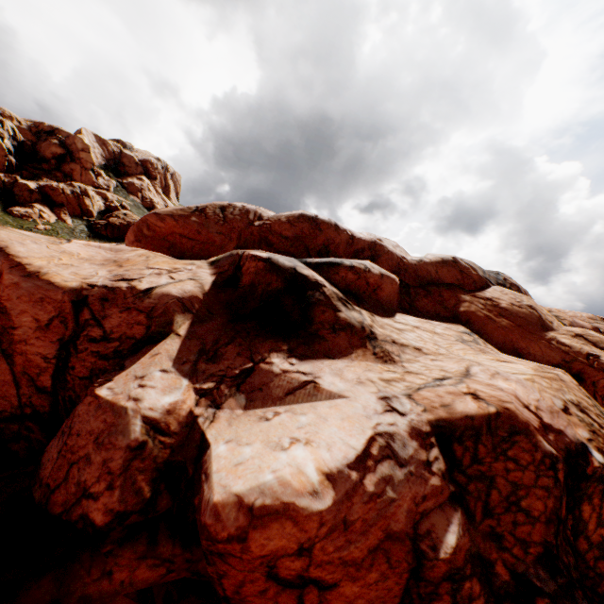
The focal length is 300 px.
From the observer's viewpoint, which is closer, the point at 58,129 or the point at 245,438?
the point at 245,438

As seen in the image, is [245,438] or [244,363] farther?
[244,363]

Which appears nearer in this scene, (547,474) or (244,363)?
(547,474)

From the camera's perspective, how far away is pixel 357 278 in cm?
1914

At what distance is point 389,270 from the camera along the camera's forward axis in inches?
910

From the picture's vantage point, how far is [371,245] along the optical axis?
2319 cm

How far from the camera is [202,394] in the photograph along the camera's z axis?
11391 mm

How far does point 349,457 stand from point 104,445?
7479 mm

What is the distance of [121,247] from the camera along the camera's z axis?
18.5 m

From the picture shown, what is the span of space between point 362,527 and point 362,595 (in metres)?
1.64

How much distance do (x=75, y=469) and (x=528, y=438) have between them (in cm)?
1413

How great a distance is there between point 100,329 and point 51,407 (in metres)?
3.93

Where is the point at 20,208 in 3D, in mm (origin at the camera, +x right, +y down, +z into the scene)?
(-43463, -14488, 46594)

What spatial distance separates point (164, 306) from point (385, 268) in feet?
52.2

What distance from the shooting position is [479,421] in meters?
9.83

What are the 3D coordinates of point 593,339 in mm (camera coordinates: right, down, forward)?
(21827, 2795, 22641)

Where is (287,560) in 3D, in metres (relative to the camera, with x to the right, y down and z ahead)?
(-0.34, 6.02, 7.04)

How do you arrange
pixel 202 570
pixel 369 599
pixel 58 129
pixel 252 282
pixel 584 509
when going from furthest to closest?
pixel 58 129, pixel 252 282, pixel 584 509, pixel 202 570, pixel 369 599

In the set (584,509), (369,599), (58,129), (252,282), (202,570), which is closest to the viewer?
(369,599)

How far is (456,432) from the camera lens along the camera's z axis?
971cm

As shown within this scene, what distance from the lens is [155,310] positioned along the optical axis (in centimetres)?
1370

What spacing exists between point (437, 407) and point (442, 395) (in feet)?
2.28

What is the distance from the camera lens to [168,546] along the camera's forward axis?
838cm
